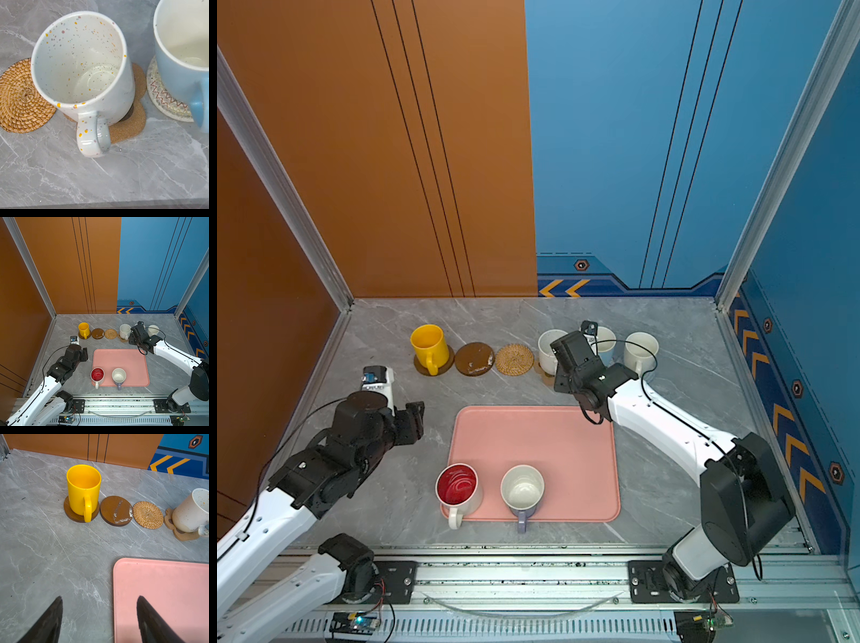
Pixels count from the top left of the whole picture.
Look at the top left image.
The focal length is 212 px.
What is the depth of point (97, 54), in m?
0.258
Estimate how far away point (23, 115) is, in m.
0.292
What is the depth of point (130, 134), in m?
0.258
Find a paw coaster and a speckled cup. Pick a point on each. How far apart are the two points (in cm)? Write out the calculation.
Paw coaster: pixel (128, 127), depth: about 26.0 cm
Speckled cup: pixel (84, 68), depth: about 27.4 cm
Difference across the image: about 9.0 cm
Depth difference = 27.4 - 26.0 = 1.4 cm
Straight-line distance = sqrt(difference across the image^2 + depth difference^2) = sqrt(9.0^2 + 1.4^2) = 9.1 cm
